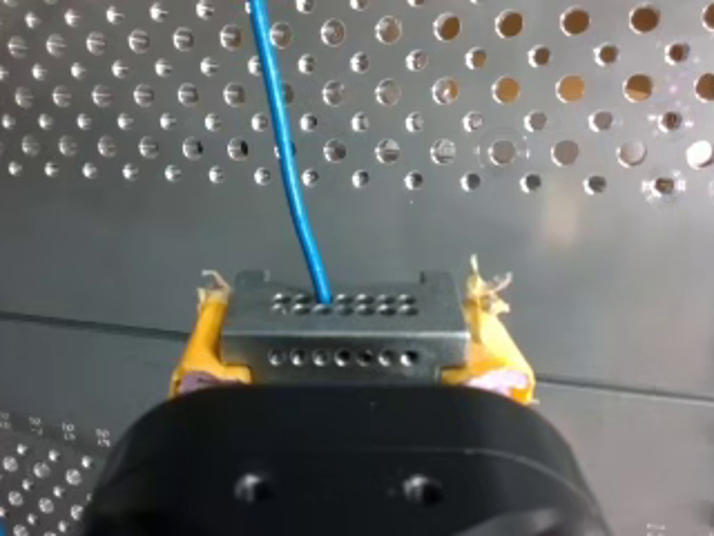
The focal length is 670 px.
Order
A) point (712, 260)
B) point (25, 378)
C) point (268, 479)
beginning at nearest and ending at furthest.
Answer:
point (268, 479)
point (712, 260)
point (25, 378)

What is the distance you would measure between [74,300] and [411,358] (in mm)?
242

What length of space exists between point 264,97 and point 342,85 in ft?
0.102

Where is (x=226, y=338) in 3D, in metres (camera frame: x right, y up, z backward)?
(-0.023, -0.012, -0.115)

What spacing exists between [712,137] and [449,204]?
91 mm

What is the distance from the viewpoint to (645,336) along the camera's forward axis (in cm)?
24.9

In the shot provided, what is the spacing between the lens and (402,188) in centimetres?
26.5

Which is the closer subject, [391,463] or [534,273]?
[391,463]

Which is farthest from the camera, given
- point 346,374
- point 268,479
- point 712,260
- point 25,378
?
point 25,378

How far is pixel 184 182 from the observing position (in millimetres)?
283

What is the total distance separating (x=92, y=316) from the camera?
311 millimetres

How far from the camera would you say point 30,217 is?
1.028 ft

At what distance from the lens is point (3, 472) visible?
0.347 metres

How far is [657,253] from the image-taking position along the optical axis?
0.241 meters

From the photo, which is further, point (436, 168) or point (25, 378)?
point (25, 378)

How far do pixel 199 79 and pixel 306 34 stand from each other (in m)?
0.048

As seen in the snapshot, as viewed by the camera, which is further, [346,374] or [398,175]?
[398,175]

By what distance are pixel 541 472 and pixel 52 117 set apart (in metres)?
0.288

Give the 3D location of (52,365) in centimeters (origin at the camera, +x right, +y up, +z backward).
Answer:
(-14.8, -4.7, -32.5)

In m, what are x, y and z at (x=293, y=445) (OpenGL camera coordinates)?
(-0.008, -0.021, -0.080)

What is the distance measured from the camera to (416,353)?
11.7 centimetres

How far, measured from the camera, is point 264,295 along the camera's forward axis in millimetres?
127
